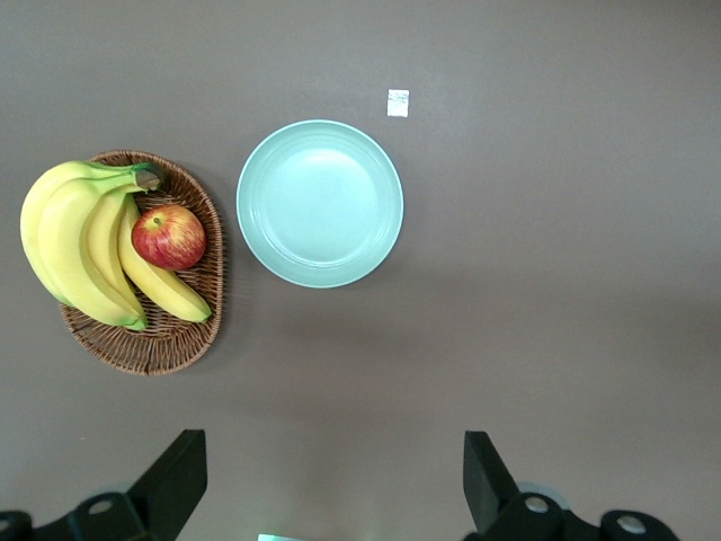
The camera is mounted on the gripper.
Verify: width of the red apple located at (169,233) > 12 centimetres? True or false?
false

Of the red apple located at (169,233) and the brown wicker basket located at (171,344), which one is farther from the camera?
It would be the brown wicker basket.

